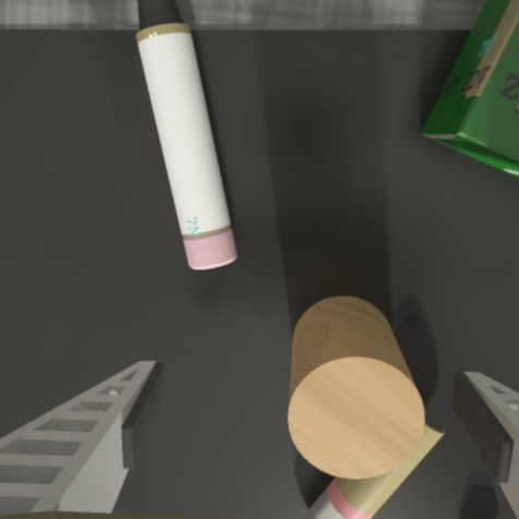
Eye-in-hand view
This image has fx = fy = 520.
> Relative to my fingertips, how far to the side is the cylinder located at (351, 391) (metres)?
Right: 0.011m
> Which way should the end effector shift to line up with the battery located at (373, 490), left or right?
Right
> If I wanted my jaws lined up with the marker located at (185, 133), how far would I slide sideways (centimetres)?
Left: 3.8cm
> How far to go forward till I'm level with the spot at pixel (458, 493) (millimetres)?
Approx. 35mm
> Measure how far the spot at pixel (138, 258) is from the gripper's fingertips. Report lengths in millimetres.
Approx. 77mm
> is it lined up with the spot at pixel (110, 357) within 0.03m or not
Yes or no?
No
